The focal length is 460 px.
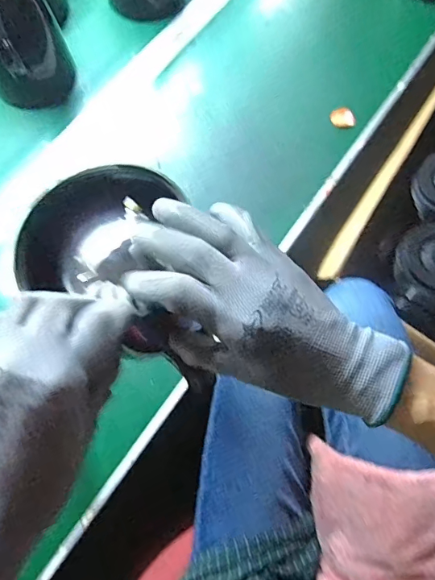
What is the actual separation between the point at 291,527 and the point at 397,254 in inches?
16.67

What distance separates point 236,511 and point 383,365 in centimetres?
29.6

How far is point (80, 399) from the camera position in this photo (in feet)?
0.817

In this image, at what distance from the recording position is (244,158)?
0.699 meters

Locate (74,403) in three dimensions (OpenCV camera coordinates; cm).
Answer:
(-7.5, 5.9, 24.6)

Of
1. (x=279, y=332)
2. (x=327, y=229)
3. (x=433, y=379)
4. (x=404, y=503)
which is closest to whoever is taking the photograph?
(x=279, y=332)

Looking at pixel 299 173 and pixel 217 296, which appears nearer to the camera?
pixel 217 296

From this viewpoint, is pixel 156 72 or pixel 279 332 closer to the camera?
pixel 279 332

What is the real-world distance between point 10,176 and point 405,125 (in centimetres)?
63.9

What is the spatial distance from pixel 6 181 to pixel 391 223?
0.616 meters

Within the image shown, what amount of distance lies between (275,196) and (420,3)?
428 millimetres

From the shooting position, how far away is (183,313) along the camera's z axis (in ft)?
0.922

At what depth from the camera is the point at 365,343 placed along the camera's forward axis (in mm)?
299

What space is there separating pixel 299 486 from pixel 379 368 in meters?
0.308

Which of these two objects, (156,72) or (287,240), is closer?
(287,240)

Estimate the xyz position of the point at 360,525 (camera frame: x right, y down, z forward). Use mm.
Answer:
(147, 241, 483)

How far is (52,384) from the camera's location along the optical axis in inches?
9.07

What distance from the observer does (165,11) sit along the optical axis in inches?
29.53

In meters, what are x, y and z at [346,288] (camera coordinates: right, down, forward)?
(0.150, -0.002, 0.527)

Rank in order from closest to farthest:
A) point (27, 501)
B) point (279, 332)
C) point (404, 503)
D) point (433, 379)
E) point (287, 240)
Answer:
point (27, 501) → point (279, 332) → point (433, 379) → point (404, 503) → point (287, 240)

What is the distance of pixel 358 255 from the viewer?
75.7 centimetres

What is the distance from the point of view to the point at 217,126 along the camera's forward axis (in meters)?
0.709

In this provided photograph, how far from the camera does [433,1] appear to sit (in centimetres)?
73.4
